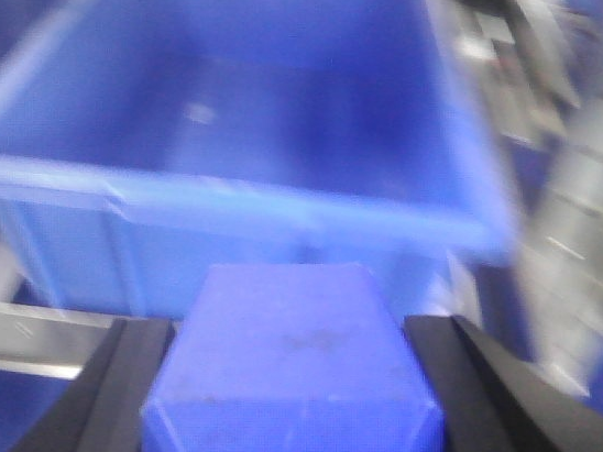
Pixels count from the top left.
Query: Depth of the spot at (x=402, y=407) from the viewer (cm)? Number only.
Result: 7.6
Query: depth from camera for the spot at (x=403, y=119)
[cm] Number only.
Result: 60.6
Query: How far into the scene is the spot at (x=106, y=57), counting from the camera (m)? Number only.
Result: 0.540
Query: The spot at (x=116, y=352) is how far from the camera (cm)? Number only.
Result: 9.8
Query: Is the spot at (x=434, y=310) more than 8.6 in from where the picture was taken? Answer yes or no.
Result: Yes.
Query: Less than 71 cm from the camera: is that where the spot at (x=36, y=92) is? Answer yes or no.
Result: Yes.
